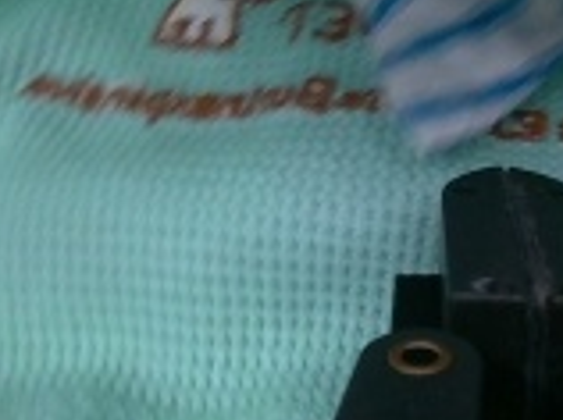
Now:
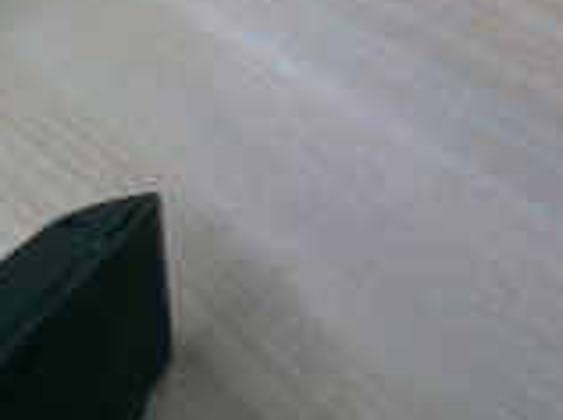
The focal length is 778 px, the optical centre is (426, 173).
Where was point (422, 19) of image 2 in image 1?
out of view
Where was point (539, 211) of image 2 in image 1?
out of view
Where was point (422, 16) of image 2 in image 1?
out of view
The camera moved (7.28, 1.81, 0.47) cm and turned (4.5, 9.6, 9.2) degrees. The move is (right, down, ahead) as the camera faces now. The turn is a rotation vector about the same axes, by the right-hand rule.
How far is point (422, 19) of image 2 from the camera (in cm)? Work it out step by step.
Same point in image 1: out of view, so can't triangulate
Depth by eye: about 12.5 cm
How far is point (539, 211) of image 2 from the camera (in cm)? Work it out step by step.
Same point in image 1: out of view, so can't triangulate
Depth by eye: about 10.9 cm
